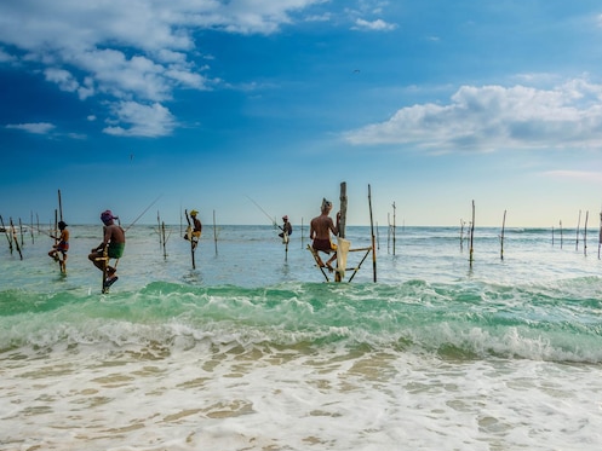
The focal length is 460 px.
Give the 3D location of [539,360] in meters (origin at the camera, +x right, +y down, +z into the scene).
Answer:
(3.77, 2.15, 6.93)

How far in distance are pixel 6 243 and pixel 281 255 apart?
30558 mm

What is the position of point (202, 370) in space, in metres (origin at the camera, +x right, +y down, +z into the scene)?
(-1.40, 2.08, 6.58)

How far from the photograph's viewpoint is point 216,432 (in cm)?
410

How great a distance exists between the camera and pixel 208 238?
205 ft

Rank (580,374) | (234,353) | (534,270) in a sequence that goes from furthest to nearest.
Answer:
(534,270) > (234,353) > (580,374)

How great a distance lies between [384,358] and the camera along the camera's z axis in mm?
7125

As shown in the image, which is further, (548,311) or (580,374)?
(548,311)

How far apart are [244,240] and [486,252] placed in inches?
1269

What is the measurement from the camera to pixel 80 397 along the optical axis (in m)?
5.34

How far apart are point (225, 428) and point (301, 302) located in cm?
638

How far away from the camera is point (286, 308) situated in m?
10.0

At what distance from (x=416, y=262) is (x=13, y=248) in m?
32.5

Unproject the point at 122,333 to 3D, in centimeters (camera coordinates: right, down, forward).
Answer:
(-326, 199, 856)

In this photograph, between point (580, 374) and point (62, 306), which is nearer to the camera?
point (580, 374)

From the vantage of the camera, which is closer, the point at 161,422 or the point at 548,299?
the point at 161,422

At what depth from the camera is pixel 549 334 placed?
7.83m

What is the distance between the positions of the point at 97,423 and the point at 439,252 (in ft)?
113

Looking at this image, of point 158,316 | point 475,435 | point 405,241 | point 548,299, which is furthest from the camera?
point 405,241

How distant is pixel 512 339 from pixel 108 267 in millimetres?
10856

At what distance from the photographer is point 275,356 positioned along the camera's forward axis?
7.40 meters

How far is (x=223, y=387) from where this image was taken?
18.6ft

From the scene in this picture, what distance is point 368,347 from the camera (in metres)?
7.75
